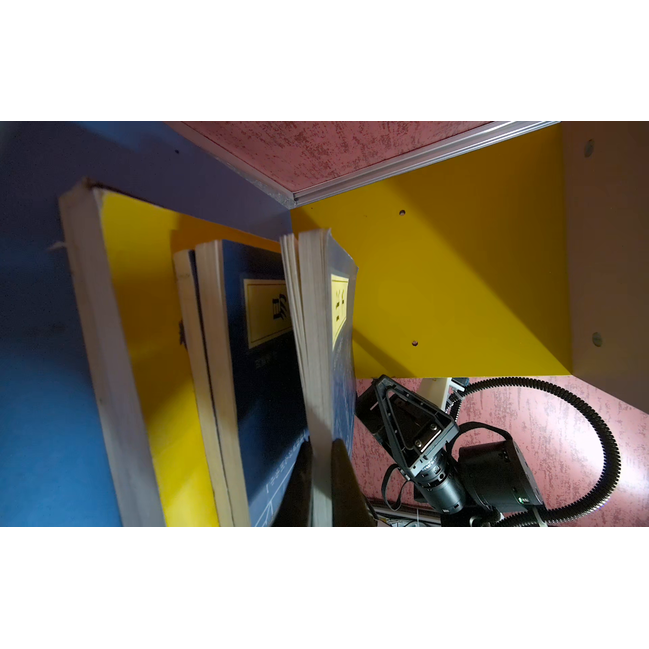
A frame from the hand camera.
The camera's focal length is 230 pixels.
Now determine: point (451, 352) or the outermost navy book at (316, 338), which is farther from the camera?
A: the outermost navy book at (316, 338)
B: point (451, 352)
B: point (451, 352)
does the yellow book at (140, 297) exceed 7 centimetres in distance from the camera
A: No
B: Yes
B: Yes
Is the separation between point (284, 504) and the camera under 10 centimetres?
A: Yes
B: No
A: Yes
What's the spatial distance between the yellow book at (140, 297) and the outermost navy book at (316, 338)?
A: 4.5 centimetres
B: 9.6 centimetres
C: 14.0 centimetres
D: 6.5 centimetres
D: 6.5 centimetres
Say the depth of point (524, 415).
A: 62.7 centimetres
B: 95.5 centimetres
A: 62.7 centimetres
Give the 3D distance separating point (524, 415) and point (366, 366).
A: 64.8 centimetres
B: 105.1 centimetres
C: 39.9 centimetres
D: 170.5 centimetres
A: 64.8 centimetres
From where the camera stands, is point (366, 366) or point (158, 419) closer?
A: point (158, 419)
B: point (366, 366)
A: point (158, 419)
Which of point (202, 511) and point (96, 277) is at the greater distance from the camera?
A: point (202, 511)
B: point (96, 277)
A: point (202, 511)
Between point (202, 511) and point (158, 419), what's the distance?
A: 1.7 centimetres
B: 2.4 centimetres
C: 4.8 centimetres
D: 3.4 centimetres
C: 4.8 centimetres
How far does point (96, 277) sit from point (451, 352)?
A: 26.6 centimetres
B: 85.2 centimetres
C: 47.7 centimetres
A: 26.6 centimetres
